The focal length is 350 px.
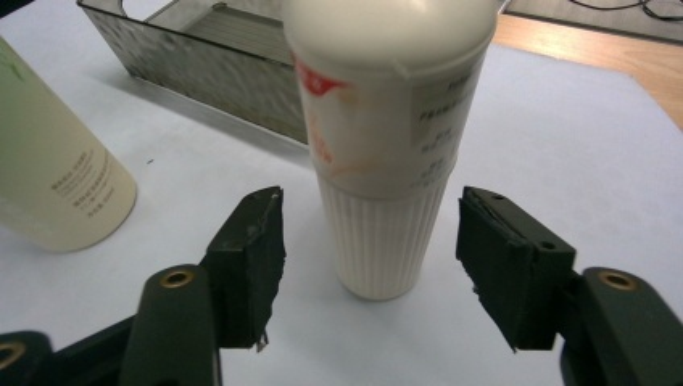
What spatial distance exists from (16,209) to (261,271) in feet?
0.70

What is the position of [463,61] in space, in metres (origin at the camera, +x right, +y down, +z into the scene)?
(0.032, -0.034, 0.090)

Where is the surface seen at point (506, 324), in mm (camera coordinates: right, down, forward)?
(37, 30, 78)

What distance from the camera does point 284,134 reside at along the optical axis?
0.29 metres

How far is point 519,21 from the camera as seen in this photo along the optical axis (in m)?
0.40

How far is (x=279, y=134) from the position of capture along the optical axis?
30.0 centimetres

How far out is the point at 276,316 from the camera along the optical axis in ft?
0.70

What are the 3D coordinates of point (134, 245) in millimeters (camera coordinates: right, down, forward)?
(-148, 38, 249)

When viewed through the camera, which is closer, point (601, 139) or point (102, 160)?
point (102, 160)

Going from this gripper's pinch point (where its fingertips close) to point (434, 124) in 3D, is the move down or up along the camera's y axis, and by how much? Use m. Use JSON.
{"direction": "up", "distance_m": 0.027}

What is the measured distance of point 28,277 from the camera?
9.52 inches

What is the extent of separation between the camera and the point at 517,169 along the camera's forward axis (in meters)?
0.26

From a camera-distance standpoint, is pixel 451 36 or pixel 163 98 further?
pixel 163 98

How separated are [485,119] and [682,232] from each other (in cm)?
14.8

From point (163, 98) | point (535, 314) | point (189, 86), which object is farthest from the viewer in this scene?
point (163, 98)

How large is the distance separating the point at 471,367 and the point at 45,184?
264mm

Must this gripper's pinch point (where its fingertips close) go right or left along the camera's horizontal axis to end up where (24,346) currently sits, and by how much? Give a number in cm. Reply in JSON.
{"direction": "left", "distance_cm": 6.0}

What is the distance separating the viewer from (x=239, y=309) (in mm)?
73

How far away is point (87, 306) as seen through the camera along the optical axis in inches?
8.92

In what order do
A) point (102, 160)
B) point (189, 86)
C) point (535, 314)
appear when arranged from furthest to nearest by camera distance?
point (189, 86), point (102, 160), point (535, 314)

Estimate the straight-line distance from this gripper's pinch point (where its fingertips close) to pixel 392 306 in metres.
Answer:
0.12

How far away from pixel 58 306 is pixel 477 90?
1.179 ft

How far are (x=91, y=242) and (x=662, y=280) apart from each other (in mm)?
372

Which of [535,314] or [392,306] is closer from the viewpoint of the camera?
[535,314]

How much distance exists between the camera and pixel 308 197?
0.859 feet

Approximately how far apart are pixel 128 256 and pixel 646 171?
0.38m

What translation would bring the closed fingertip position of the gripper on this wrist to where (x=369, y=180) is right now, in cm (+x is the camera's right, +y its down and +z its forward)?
(0.1, -1.1, 0.9)
